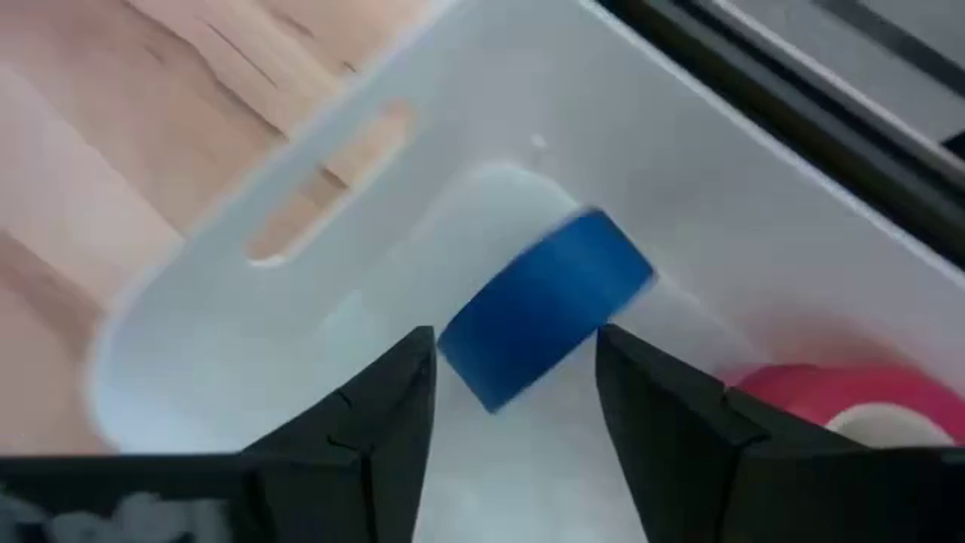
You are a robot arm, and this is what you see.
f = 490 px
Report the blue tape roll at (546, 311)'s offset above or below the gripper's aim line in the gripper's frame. 8 mm up
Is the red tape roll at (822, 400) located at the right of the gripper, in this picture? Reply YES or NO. YES
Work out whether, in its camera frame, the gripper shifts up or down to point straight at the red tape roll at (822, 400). Down
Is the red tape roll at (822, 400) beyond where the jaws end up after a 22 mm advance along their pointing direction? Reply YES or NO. NO
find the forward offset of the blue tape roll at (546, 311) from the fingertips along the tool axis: About 6 mm
